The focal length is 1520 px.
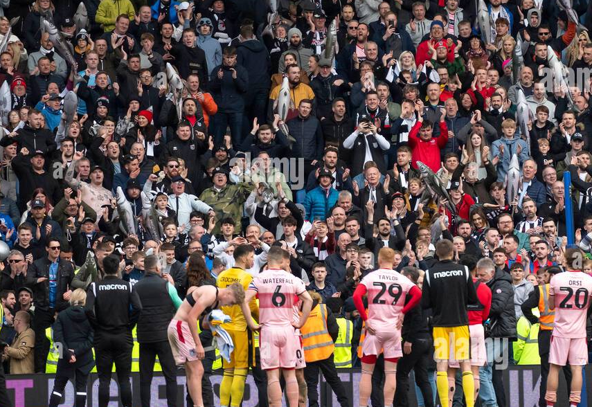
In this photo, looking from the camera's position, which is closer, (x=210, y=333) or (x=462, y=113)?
(x=210, y=333)

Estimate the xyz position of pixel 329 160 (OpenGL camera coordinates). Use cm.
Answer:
(50, 64, -2278)

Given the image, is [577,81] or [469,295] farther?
[577,81]

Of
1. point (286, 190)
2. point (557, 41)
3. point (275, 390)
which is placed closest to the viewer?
point (275, 390)

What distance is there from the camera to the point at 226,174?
74.5 feet

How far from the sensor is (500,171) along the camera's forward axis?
2349 centimetres

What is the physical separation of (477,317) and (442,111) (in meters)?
7.62

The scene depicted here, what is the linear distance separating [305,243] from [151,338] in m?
5.08

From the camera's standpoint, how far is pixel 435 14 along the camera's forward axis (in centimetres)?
2632

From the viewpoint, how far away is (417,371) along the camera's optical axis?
17.2m

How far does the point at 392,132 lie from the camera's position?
23.9 metres

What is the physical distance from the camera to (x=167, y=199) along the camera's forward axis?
848 inches

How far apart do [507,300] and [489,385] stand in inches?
51.1

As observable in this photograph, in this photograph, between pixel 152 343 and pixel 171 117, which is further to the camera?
pixel 171 117

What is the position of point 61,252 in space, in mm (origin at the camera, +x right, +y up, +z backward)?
(-3096, -653, -20038)

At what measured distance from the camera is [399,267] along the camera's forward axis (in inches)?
809

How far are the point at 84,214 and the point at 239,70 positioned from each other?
14.3 feet

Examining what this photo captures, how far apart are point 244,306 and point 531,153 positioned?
9.15 metres

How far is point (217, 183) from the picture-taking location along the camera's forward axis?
2231 centimetres

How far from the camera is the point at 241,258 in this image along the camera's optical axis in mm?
16367

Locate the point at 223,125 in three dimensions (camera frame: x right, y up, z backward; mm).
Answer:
(-1161, 1255, -24529)

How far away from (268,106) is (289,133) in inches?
46.3

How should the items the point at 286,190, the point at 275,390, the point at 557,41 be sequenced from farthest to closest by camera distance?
the point at 557,41
the point at 286,190
the point at 275,390
